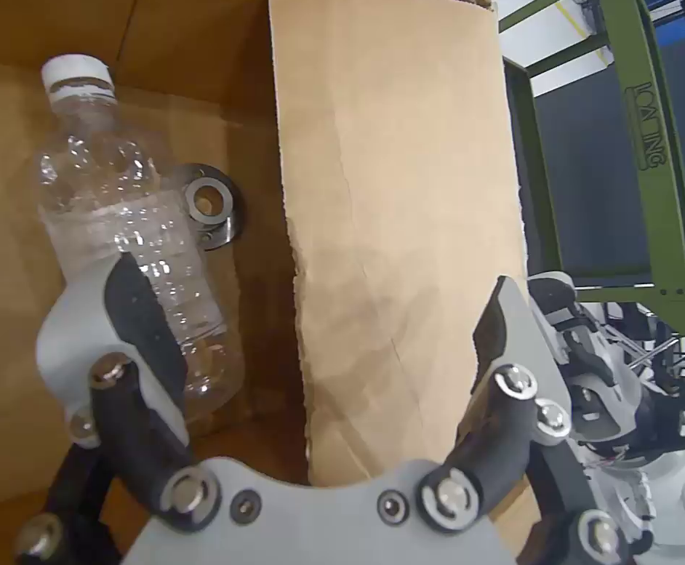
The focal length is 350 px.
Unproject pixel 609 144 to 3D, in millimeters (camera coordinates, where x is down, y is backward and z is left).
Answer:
(-445, -1100, -863)

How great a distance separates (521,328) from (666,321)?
79.4 cm

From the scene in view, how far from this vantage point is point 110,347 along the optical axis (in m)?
0.08

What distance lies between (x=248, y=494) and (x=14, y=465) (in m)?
0.18

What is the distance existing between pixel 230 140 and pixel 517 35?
295.9cm

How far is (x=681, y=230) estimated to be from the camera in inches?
24.64

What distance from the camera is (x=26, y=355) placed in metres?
0.16

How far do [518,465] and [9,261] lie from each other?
0.23 metres

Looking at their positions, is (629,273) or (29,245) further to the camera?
(629,273)

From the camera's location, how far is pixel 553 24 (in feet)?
9.55

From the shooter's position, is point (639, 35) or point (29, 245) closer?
point (29, 245)

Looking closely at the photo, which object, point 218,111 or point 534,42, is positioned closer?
point 218,111

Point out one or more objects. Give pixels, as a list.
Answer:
- flat brown paper panel [395, 203]
- clear plastic bottle [126, 225]
- small metal ring [213, 206]

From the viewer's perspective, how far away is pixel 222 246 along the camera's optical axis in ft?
0.77

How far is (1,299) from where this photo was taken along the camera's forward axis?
0.520ft

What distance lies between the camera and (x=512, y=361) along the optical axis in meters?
0.09

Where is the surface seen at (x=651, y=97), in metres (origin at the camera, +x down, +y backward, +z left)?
(-0.340, -0.610, -0.574)

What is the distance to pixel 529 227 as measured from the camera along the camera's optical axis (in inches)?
42.61
